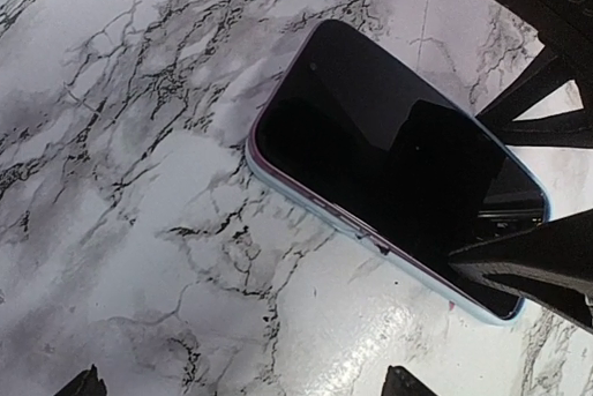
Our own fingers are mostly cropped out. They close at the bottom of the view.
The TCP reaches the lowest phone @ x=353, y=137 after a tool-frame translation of 41 mm right, 47 mm up and 71 mm forward.
